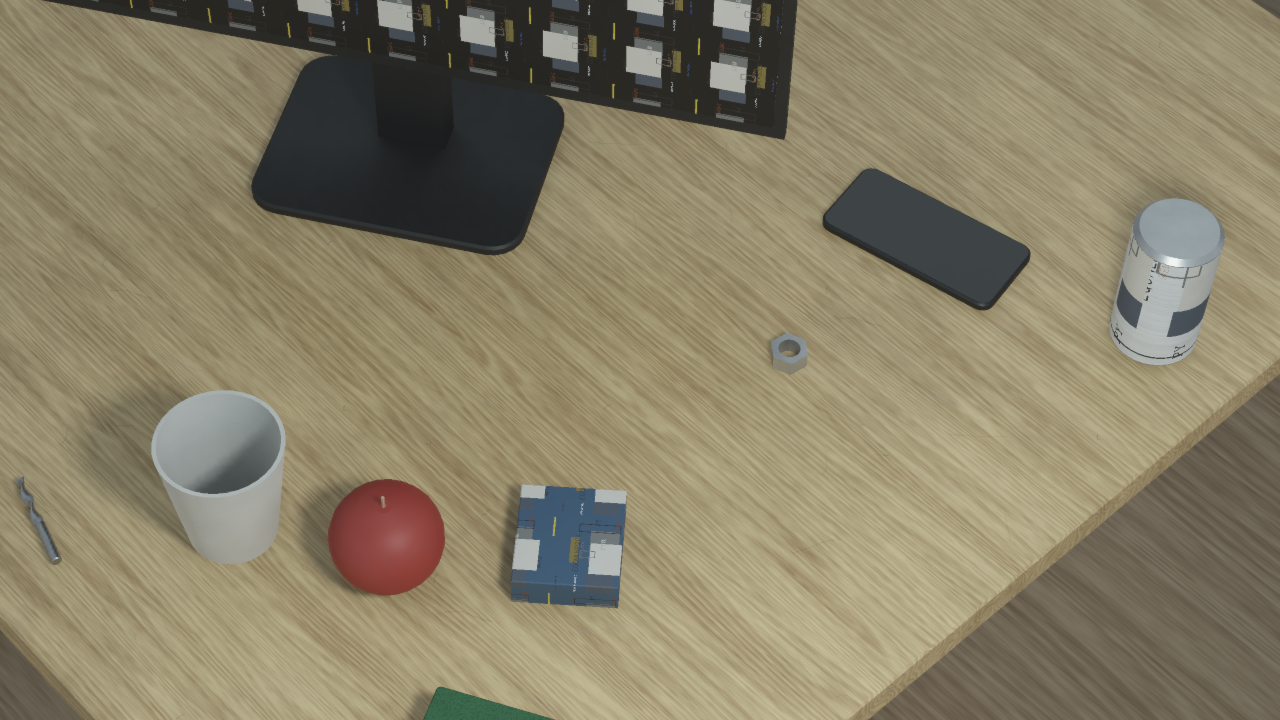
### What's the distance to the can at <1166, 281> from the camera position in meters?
Approximately 2.0m.

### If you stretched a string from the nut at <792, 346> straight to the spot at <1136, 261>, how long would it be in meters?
Approximately 0.3m.

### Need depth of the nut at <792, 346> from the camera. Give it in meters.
Approximately 2.0m.

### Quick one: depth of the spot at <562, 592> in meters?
Approximately 1.9m.

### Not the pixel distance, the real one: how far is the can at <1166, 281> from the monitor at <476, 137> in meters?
Approximately 0.6m.

